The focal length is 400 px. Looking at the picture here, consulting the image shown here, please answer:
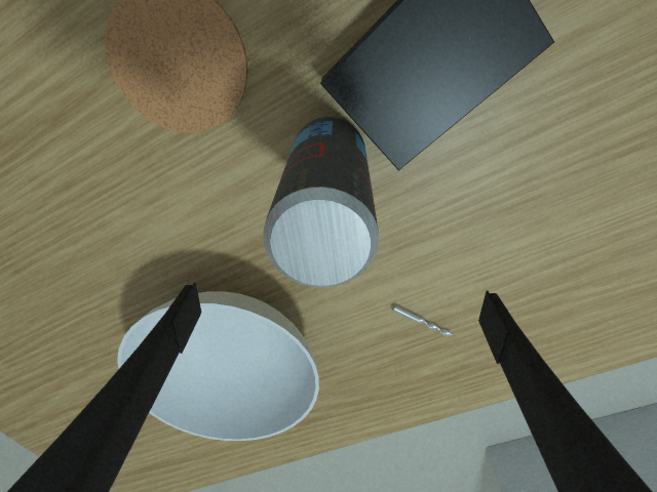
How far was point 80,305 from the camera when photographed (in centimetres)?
37.8

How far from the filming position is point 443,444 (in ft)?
5.006

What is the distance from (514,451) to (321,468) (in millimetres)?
753

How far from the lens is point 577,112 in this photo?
273mm

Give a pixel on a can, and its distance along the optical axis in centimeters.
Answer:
(323, 208), 16.9 centimeters

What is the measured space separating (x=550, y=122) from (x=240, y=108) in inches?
8.54

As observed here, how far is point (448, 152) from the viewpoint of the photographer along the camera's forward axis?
290 mm

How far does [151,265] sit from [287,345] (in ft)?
0.475

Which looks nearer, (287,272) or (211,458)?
(287,272)

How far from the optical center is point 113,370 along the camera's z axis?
423mm

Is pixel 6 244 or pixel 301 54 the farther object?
pixel 6 244

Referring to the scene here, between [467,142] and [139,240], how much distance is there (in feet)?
0.904

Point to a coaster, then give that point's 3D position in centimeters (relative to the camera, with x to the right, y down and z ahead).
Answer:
(177, 62), at (-9.9, -12.1, 26.1)

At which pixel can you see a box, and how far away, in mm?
(432, 68), 237 mm

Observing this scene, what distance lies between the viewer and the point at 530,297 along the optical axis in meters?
0.356

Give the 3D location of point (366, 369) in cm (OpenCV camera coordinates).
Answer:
(4.0, 12.8, 41.0)

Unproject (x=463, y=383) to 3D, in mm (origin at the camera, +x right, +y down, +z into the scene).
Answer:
(142, 145, 417)

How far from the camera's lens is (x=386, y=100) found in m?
0.247

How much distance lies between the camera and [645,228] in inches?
12.47

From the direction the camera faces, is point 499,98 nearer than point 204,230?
Yes

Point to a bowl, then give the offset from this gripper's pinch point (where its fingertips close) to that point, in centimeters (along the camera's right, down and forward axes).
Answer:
(233, 370), offset (-10.2, 10.8, 26.7)
